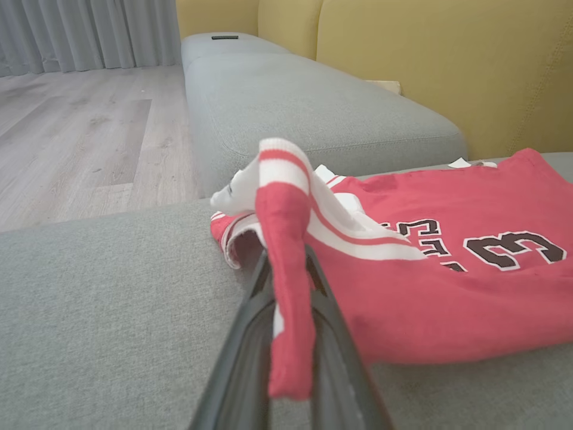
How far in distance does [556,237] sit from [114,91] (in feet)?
8.878

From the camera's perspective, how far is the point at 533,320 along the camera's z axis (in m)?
0.155

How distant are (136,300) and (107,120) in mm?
1848

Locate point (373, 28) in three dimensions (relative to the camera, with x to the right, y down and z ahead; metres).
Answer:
(0.296, -0.637, 1.006)

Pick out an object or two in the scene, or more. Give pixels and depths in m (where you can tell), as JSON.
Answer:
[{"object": "yellow backrest", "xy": [473, 72], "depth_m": 0.665}, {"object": "wooden floor", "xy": [24, 137], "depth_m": 1.445}, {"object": "garment", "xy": [442, 298]}]

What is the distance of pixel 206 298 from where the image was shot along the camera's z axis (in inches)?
7.70

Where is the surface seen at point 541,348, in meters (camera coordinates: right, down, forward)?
(0.151, 0.079, 0.162)

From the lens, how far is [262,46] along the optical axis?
1.561 m

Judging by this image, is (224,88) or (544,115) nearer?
(544,115)

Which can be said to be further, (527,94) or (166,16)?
(166,16)

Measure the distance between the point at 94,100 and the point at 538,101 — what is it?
2.418 m

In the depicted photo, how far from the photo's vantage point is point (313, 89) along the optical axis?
743mm

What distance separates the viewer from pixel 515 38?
56.8cm

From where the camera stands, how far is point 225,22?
238.8 cm

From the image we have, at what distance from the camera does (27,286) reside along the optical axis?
20.9 cm

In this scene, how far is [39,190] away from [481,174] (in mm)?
1313

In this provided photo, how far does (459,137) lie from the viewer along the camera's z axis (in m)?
0.649

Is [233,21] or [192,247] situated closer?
[192,247]
